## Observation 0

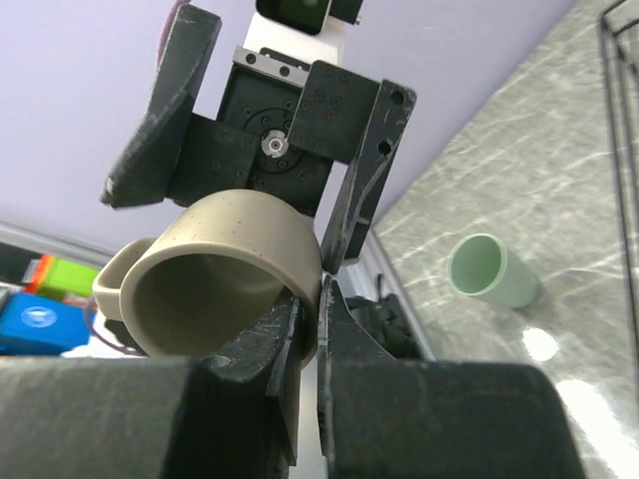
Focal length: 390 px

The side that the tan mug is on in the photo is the left.
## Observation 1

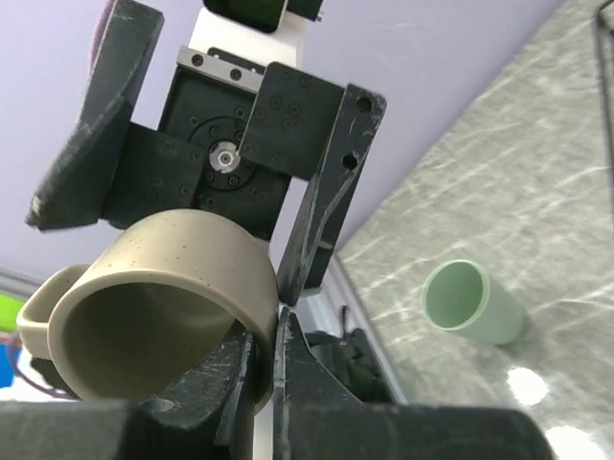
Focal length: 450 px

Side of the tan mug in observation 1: left.
